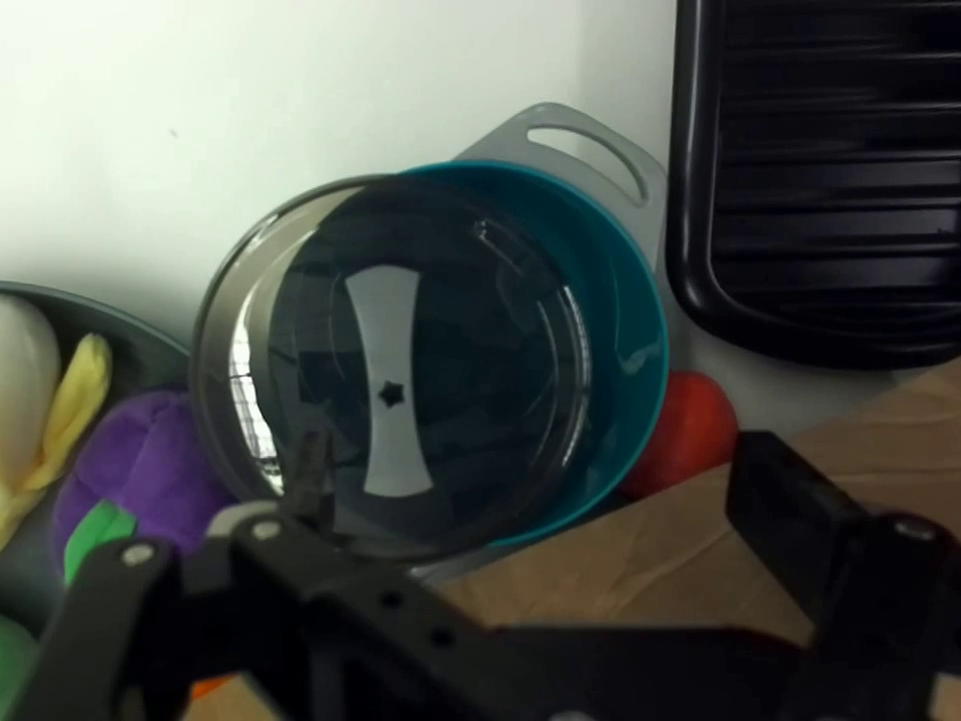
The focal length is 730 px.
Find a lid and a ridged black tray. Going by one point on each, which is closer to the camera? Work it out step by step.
Lid: at (393, 371), depth ≈ 18.9 cm
Ridged black tray: at (853, 175), depth ≈ 27.2 cm
Comparison: 18.9 < 27.2
Closer: lid
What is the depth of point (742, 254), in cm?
27.8
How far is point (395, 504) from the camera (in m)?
0.200
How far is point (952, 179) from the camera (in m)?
0.270
